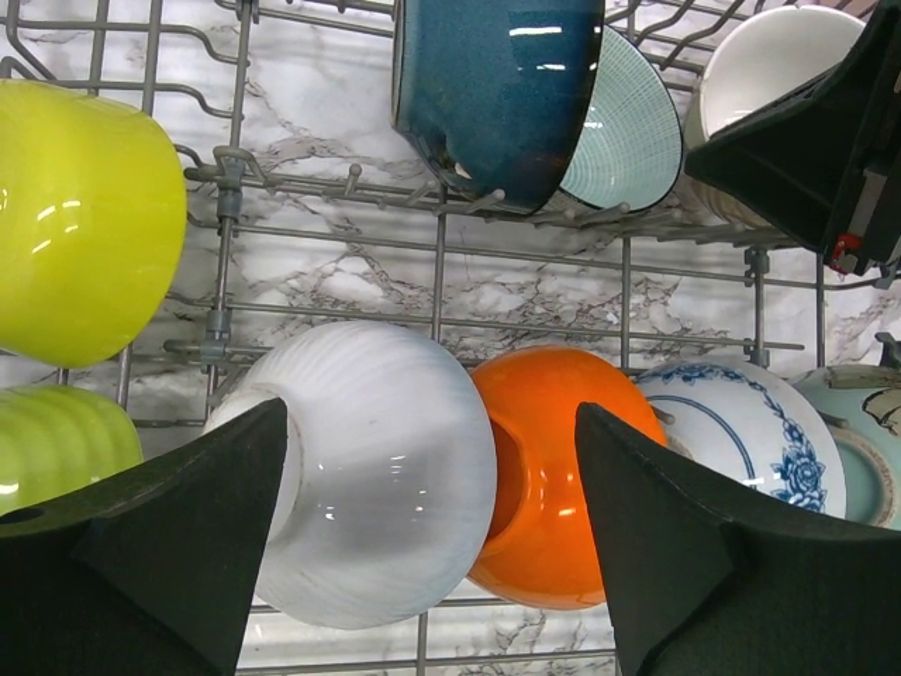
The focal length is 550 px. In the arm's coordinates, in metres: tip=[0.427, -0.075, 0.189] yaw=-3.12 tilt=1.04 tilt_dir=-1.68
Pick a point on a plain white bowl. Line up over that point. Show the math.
Plain white bowl: pixel (386, 496)
Where the gripper would land: (410, 417)
Offset right in the image ≈ -0.009 m
Offset up in the image ≈ -0.025 m
Image right, in the arm's axes = (cos(yaw), sin(yaw)) = (cos(-3.12), sin(-3.12)) = (-1.000, -0.022)
Image up, in the arm's axes = (-sin(yaw), cos(yaw)) = (0.022, -1.000)
Move = offset right * image right + offset up * image up = -0.009 * (-1.000, -0.022) + (-0.025) * (0.022, -1.000) = (0.008, 0.025) m
Target = tip + move = (0.427, -0.075) + (0.008, 0.025) = (0.435, -0.050) m
Distance to move = sqrt(0.008^2 + 0.025^2) = 0.026 m
Lined up before moving (within 0.02 m)? 0.026 >= 0.02, so no
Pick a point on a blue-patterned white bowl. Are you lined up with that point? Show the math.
Blue-patterned white bowl: pixel (742, 423)
Where the gripper would land: (410, 417)
Offset right in the image ≈ 0.138 m
Offset up in the image ≈ -0.002 m
Image right, in the arm's axes = (cos(yaw), sin(yaw)) = (cos(-3.12), sin(-3.12)) = (-1.000, -0.022)
Image up, in the arm's axes = (-sin(yaw), cos(yaw)) = (0.022, -1.000)
Move = offset right * image right + offset up * image up = 0.138 * (-1.000, -0.022) + (-0.002) * (0.022, -1.000) = (-0.138, -0.001) m
Target = tip + move = (0.427, -0.075) + (-0.138, -0.001) = (0.289, -0.076) m
Distance to move = sqrt((-0.138)^2 + (-0.001)^2) = 0.138 m
Lined up (within 0.02 m)? 0.138 >= 0.02, so no
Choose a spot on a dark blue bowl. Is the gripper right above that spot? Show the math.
Dark blue bowl: pixel (493, 78)
Where the gripper would land: (410, 417)
Offset right in the image ≈ 0.028 m
Offset up in the image ≈ 0.123 m
Image right, in the arm's axes = (cos(yaw), sin(yaw)) = (cos(-3.12), sin(-3.12)) = (-1.000, -0.022)
Image up, in the arm's axes = (-sin(yaw), cos(yaw)) = (0.022, -1.000)
Move = offset right * image right + offset up * image up = 0.028 * (-1.000, -0.022) + 0.123 * (0.022, -1.000) = (-0.025, -0.124) m
Target = tip + move = (0.427, -0.075) + (-0.025, -0.124) = (0.402, -0.199) m
Distance to move = sqrt((-0.025)^2 + (-0.124)^2) = 0.126 m
Lined up (within 0.02 m)? 0.126 >= 0.02, so no
